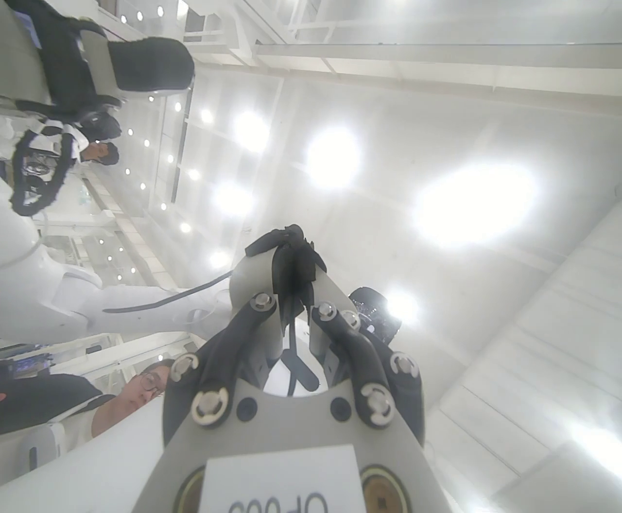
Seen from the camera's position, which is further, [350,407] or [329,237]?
[329,237]

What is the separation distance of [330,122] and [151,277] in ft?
19.776

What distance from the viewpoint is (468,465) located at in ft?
12.467

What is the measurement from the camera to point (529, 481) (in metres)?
3.255

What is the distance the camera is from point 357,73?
13.366ft

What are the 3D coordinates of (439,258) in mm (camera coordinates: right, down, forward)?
(2675, 64, 4144)

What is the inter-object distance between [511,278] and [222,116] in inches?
269.23

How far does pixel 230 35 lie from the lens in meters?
4.224

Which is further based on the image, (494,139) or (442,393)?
(442,393)

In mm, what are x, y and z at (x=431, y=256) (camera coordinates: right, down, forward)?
(2550, 27, 4182)

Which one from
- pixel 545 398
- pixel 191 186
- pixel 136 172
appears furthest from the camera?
pixel 136 172

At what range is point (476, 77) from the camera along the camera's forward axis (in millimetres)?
3291

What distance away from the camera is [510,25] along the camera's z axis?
2.969m

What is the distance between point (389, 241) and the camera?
4.391 meters

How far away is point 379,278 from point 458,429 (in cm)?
315.5

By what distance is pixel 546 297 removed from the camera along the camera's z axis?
3.521 meters

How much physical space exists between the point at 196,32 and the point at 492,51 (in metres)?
5.501
